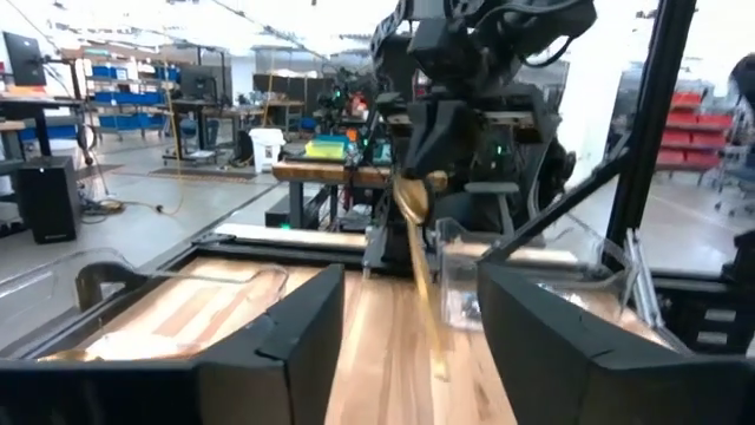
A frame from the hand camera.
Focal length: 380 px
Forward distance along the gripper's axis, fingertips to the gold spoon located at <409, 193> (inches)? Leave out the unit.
9.9
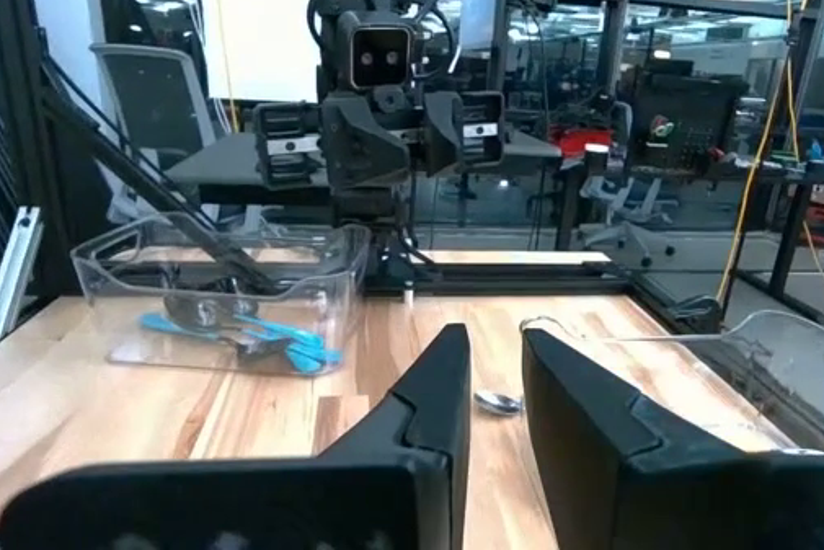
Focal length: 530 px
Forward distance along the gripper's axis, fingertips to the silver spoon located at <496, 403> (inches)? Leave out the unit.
11.6
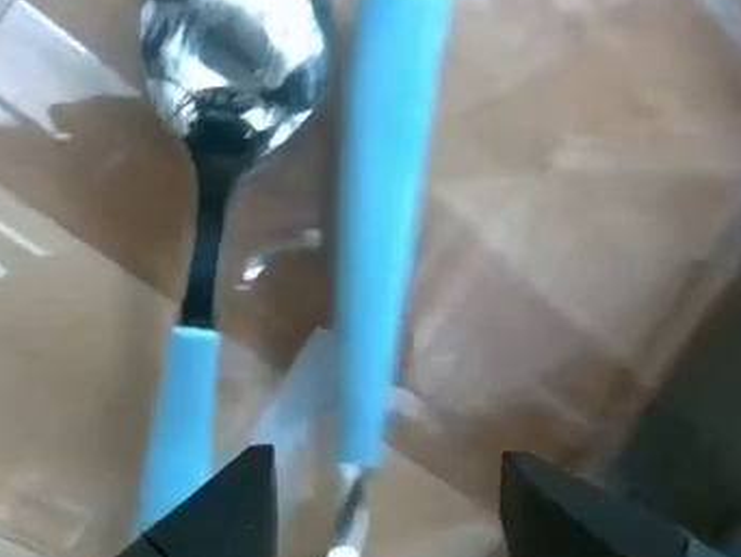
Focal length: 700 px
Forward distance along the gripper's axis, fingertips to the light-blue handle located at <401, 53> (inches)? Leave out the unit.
1.0
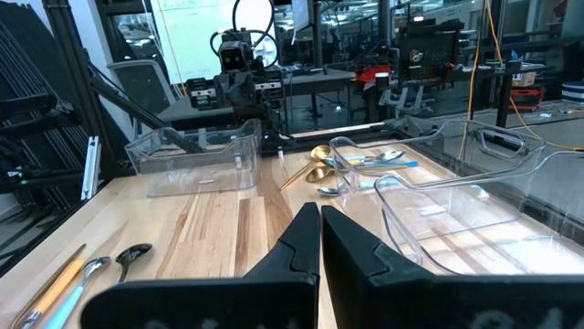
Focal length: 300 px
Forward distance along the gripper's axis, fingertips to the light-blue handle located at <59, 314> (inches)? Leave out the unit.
5.6
